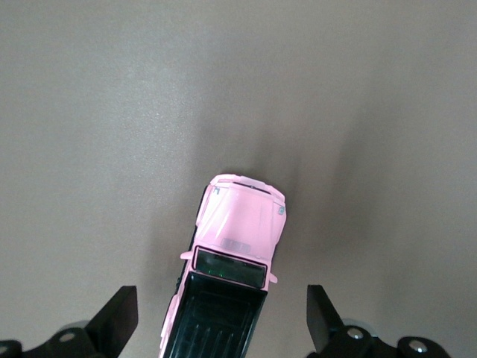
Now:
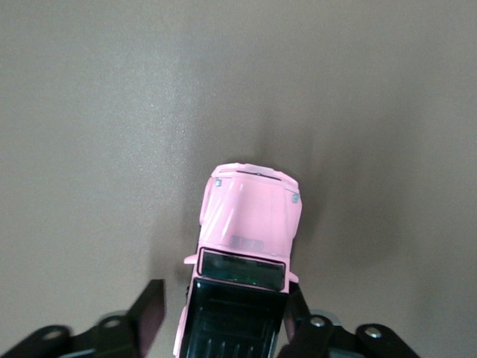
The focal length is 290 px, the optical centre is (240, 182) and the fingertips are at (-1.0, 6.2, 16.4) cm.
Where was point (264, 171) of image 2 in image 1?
[256, 185]
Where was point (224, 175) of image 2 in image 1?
[222, 185]
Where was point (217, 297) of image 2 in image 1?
[208, 289]
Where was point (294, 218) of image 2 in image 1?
[278, 227]
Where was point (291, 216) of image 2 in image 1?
[276, 226]
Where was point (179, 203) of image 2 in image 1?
[175, 203]
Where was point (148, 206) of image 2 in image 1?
[146, 204]
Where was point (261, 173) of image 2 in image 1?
[254, 186]
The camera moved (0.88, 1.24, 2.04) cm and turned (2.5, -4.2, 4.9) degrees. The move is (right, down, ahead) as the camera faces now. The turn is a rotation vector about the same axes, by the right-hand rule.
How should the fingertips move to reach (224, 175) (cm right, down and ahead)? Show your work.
Same point in image 1: (222, 185)
Lens distortion: small
With the camera's turn undone = (222, 185) rotated by (-2.5, 4.2, -4.9) degrees = (244, 198)
Parallax in y = 198 - 175 = 23 px
Pixels from centre = 198 - 182 = 16 px
Depth = (focal length × move down - pixels from centre × move ahead) / parallax = (290 × 1.24 - 16 × 2.04) / 23 = (359.6 - 32.64) / 23 = 326.96 / 23 = 14.2 cm
Right of the camera = (x - centre x) × depth / focal length = (224 - 240) × 14.2 / 290 = -0.8 cm
Down from the camera = (y - centre y) × depth / focal length = (175 - 182) × 14.2 / 290 = -0.3 cm
From the fingertips = (right, down, depth) - fingertips = (-0.8, -0.3, 14.2) - (-1.0, 6.2, 16.4) = (0.2, -6.5, -2.2) cm
Between the fingers? no
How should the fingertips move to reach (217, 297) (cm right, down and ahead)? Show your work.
Same point in image 1: (208, 289)
Lens distortion: small
With the camera's turn undone = (208, 289) rotated by (-2.5, 4.2, -4.9) degrees = (239, 305)
Parallax in x = 239 - 217 = 22 px
Pixels from centre = 239 - 240 = -1 px
Depth = (focal length × move right - pixels from centre × move ahead) / parallax = (290 × 0.88 - (-1) × 2.04) / 22 = (255.2 - (-2.04)) / 22 = 257.24 / 22 = 11.7 cm
Right of the camera = (x - centre x) × depth / focal length = (217 - 240) × 11.7 / 290 = -0.9 cm
Down from the camera = (y - centre y) × depth / focal length = (297 - 182) × 11.7 / 290 = 4.6 cm
From the fingertips = (right, down, depth) - fingertips = (-0.9, 4.6, 11.7) - (-1.0, 6.2, 16.4) = (0.1, -1.6, -4.7) cm
Between the fingers? no
